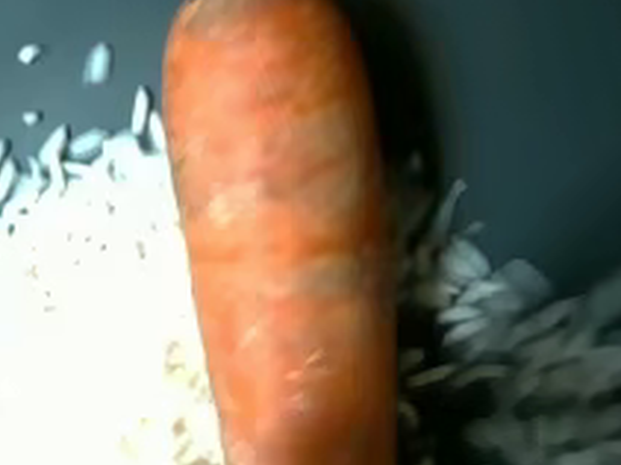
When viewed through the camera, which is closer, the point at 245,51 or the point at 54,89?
the point at 245,51

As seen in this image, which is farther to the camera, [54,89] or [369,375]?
[54,89]

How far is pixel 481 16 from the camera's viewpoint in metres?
0.145

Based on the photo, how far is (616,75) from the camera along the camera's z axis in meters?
0.143

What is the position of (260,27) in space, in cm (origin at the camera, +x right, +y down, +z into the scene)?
(-0.7, -2.7, 13.0)

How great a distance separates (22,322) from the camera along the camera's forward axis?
15.5 centimetres

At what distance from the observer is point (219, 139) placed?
12.9cm

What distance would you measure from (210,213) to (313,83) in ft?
0.073

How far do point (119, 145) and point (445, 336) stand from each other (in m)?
0.059

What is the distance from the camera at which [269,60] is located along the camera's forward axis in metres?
0.129

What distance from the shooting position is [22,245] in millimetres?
154

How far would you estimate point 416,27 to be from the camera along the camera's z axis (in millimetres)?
146

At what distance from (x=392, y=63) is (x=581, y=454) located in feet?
0.218

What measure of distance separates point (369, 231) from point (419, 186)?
0.70 inches

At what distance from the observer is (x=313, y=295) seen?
0.128m

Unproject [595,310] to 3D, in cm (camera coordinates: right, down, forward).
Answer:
(4.3, 1.2, 14.6)

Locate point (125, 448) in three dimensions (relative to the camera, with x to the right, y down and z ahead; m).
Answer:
(-0.031, 0.036, 0.155)

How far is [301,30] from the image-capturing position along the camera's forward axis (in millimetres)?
131

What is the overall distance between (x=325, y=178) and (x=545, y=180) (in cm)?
3.7
